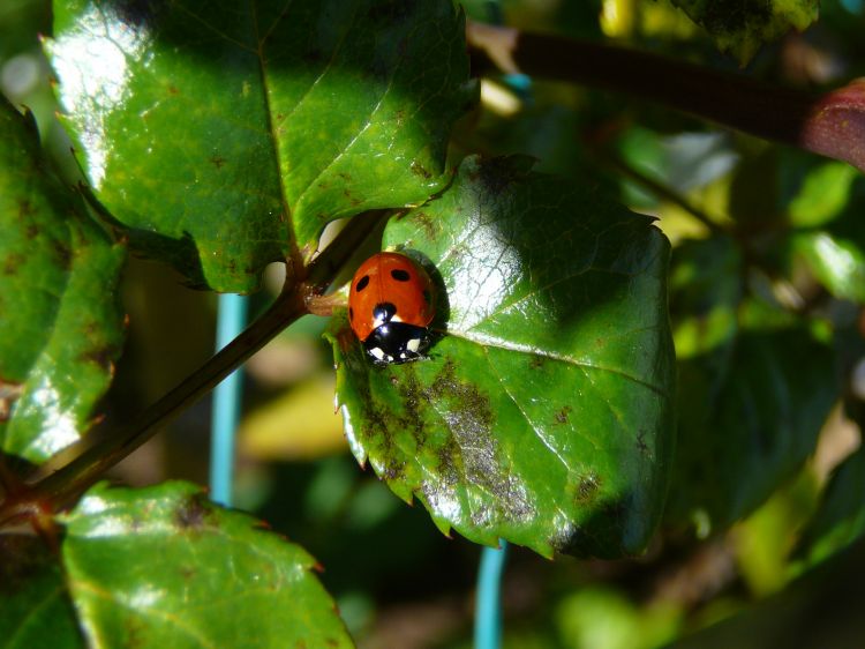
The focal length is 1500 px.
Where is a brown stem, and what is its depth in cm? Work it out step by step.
Location: (164, 407)
Edges: (0, 520), (302, 300)
Span in pixels = √((302 − 0)² + (520 − 300)²) = 374 px
Actual span ≈ 2.4 cm
Depth = focal length × actual span ÷ span in pixels = 1500 × 2.4 ÷ 374 = 9.6 cm
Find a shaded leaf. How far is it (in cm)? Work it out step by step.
Location: (527, 366)
Edges: (524, 158), (531, 546)
Span in pixels = √((531 − 524)² + (546 − 158)²) = 388 px
Actual span ≈ 2.5 cm
Depth = focal length × actual span ÷ span in pixels = 1500 × 2.5 ÷ 388 = 9.7 cm
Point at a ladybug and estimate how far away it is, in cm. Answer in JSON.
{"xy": [391, 308], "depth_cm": 9.9}
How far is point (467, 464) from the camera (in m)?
0.097
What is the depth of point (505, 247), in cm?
9.8
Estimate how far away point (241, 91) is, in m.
0.097
